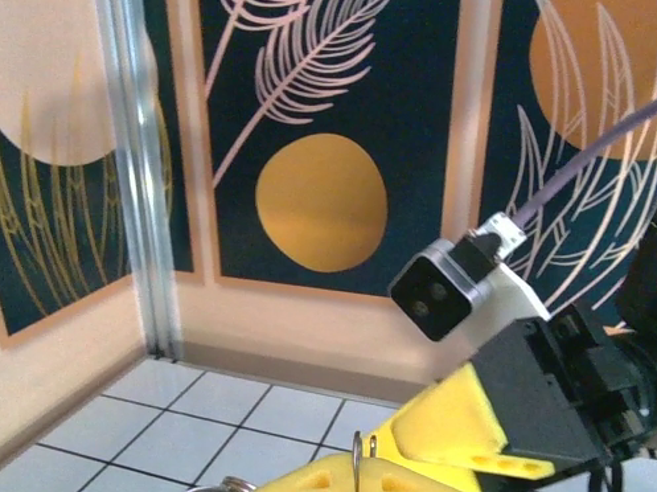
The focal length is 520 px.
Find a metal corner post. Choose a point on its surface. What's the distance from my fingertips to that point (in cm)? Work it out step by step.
Where the fingertips would meet: at (354, 484), depth ~ 9.4 cm
Metal corner post: at (130, 69), depth ~ 65.2 cm
Ahead = object depth - fingertip depth = 65.2 - 9.4 = 55.8 cm
Right of the fingertips ~ -27.3 cm
Down from the fingertips ~ -31.6 cm
Straight-line distance = sqrt(ahead**2 + right**2 + down**2) = sqrt(55.8**2 + (-27.3)**2 + (-31.6)**2) = 69.7 cm
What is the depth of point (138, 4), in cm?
63.5
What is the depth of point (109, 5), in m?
0.622
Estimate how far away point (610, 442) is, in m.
0.211
